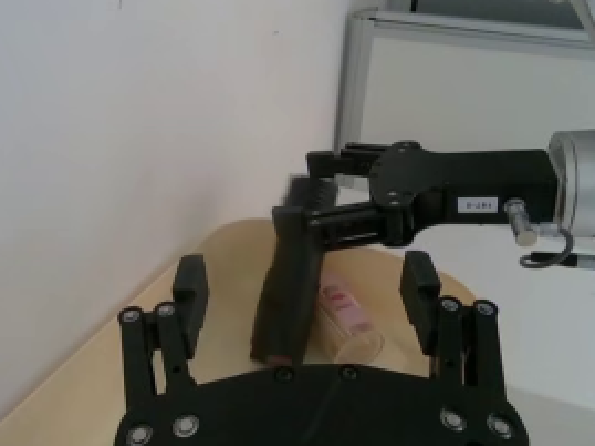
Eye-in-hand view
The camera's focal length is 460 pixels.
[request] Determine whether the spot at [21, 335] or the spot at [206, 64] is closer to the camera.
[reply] It looks like the spot at [21, 335] is nearer.
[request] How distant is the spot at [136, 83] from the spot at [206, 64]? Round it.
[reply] My estimate is 8 centimetres.
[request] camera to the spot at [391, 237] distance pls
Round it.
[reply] 25 centimetres, roughly.
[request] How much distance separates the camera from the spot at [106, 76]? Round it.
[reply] Roughly 27 centimetres.
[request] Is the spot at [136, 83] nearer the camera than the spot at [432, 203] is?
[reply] no
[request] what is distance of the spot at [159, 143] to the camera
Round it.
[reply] 34 centimetres or so.
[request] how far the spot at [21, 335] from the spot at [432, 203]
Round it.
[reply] It comes to 25 centimetres.
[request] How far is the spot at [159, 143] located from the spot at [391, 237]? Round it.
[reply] 19 centimetres
